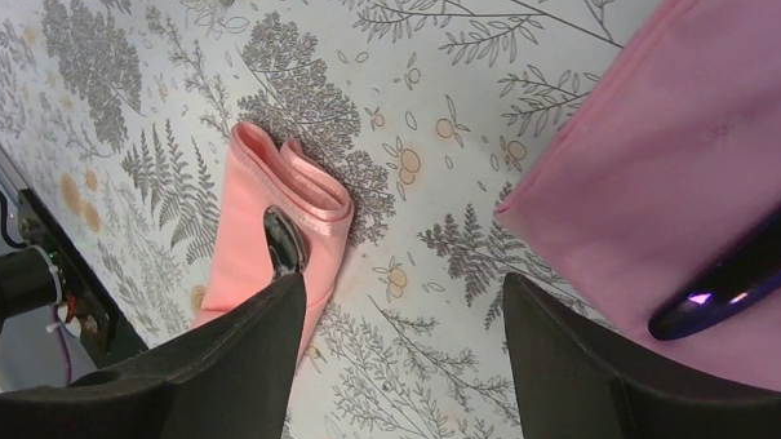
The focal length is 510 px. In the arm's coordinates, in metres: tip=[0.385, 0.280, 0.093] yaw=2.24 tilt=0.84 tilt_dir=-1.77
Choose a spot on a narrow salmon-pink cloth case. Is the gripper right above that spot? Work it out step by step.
Narrow salmon-pink cloth case: pixel (695, 136)
Where the gripper would land: (513, 227)
Error right in the picture ~ 0.063 m
Error up in the picture ~ 0.043 m
Picture right, in the arm's axes = (cos(yaw), sin(yaw)) = (cos(2.24), sin(2.24)) = (-0.620, 0.784)
Picture up, in the arm's axes = (-sin(yaw), cos(yaw)) = (-0.784, -0.620)
Move = error right * picture right + error up * picture up = 0.063 * (-0.620, 0.784) + 0.043 * (-0.784, -0.620) = (-0.073, 0.023) m
Goal = tip + move = (0.385, 0.280) + (-0.073, 0.023) = (0.312, 0.303) m
Length of the move = sqrt((-0.073)**2 + 0.023**2) = 0.077 m
Lined up (within 0.02 m)? 0.077 >= 0.02, so no
